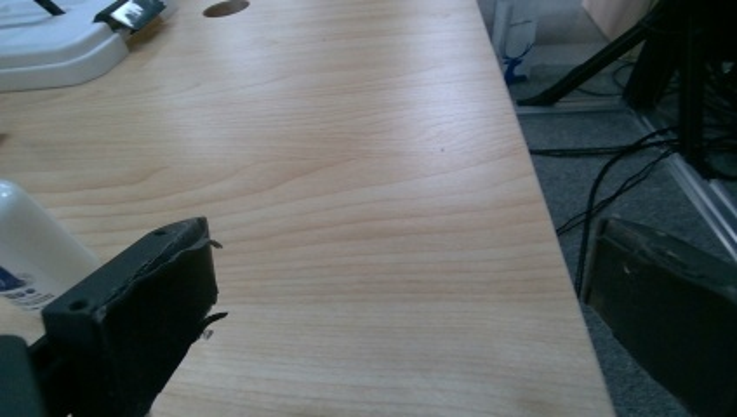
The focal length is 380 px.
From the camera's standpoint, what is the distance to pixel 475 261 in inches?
5.78

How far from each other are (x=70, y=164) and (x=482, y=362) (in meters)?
0.255

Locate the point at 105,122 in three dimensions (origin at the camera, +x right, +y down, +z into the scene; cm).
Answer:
(-18.2, -6.0, 26.0)

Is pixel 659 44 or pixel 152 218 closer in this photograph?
pixel 152 218

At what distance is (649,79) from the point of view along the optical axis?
1.033 metres

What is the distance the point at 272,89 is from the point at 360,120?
0.080 m

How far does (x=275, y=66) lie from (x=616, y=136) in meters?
1.113

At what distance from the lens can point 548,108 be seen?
3.934 ft

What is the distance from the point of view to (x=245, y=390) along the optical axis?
0.404 ft

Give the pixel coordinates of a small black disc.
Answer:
[226, 7]

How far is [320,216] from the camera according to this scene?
0.173m

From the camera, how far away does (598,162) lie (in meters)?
1.010

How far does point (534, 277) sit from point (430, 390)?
5.7 cm

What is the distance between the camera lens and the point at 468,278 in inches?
5.59

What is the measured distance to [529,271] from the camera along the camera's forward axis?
141 mm

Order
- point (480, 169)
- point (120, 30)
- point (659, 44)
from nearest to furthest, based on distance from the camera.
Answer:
1. point (480, 169)
2. point (120, 30)
3. point (659, 44)

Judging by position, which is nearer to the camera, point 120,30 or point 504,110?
point 504,110

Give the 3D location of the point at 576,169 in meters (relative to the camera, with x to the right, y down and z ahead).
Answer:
(0.562, -0.108, 1.007)
